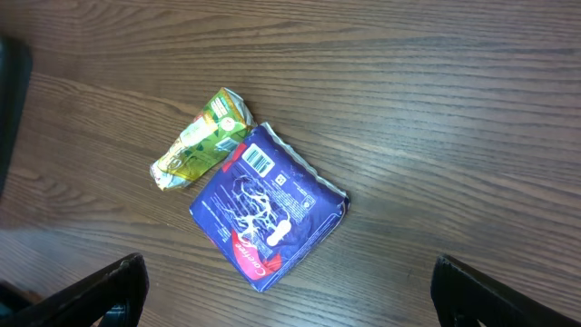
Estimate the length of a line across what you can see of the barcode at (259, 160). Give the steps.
Actual size ≈ 3.1 cm
Endpoints: (247, 149), (269, 170)
Size in the image = √((269 − 247)² + (170 − 149)²) = 30 px
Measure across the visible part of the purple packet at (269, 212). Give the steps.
Actual size ≈ 11.8 cm
Endpoints: (221, 168), (309, 249)
Size in the image = √((309 − 221)² + (249 − 168)²) = 120 px
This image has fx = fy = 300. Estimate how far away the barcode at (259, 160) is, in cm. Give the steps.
Distance = focal length × actual size ÷ size in the image = 300 × 3.1 ÷ 30 = 31.0 cm
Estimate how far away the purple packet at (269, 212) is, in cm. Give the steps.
Distance = focal length × actual size ÷ size in the image = 300 × 11.8 ÷ 120 = 29.5 cm
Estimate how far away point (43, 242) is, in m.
0.47
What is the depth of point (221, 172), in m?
0.30
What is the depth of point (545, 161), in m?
0.26
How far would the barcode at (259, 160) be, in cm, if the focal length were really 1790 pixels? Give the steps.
Distance = focal length × actual size ÷ size in the image = 1790 × 3.1 ÷ 30 = 185.0 cm
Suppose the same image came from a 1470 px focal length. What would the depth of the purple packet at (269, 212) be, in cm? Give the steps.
Distance = focal length × actual size ÷ size in the image = 1470 × 11.8 ÷ 120 = 144.6 cm
